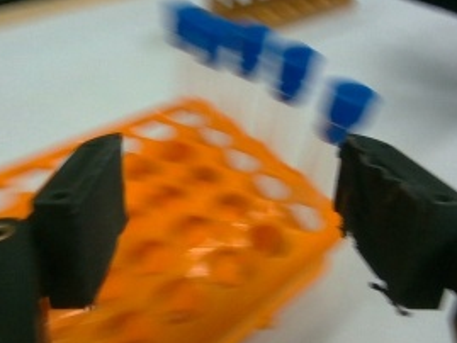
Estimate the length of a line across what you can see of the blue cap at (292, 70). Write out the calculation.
Physical span ≈ 2.3 cm
Edge pixels: (281, 101), (303, 44)
Span in the image = sqrt((303 - 281)^2 + (101 - 44)^2) = 61 px
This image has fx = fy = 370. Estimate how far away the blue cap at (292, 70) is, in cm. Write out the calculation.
Depth = focal length * physical span / span in the image = 370 * 2.3 / 61 = 14.0 cm
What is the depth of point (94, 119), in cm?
29.2
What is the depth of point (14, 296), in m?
0.053
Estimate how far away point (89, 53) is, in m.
0.366
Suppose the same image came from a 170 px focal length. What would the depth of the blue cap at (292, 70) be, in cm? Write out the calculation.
Depth = focal length * physical span / span in the image = 170 * 2.3 / 61 = 6.4 cm
